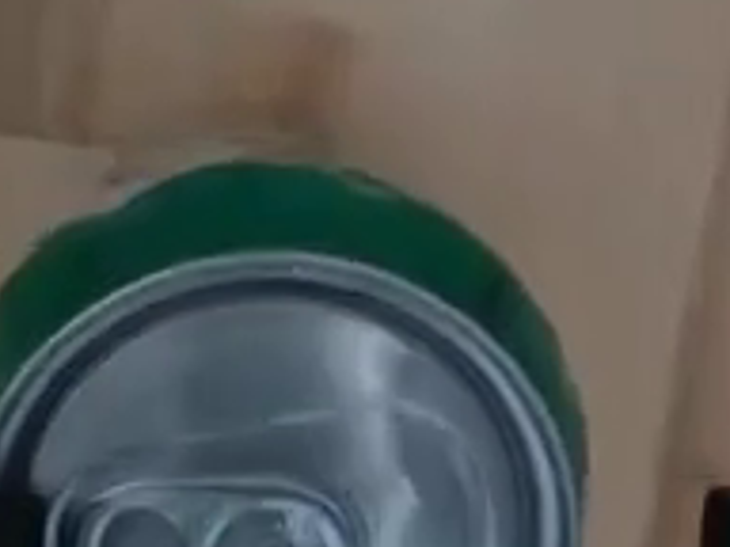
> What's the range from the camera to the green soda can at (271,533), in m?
~0.109 m
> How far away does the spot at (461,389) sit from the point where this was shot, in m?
~0.109 m
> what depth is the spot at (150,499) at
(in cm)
~10.8 cm
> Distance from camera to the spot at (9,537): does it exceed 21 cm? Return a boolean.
False
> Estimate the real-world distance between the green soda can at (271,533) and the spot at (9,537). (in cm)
~2.5 cm
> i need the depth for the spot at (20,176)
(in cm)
~21.8 cm
